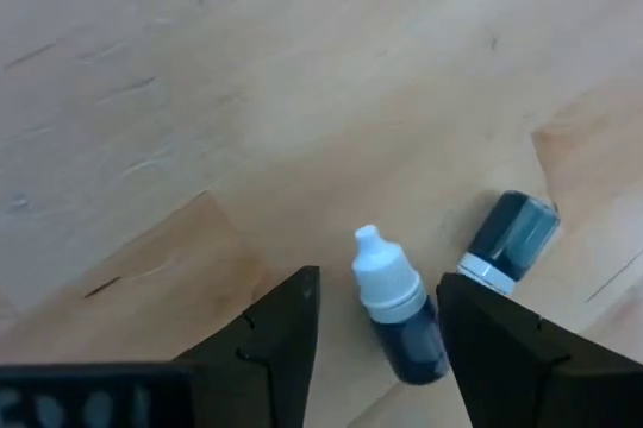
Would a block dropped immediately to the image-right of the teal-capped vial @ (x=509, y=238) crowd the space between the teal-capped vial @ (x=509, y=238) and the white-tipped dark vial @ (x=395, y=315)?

no

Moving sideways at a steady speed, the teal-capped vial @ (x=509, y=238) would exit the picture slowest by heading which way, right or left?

left

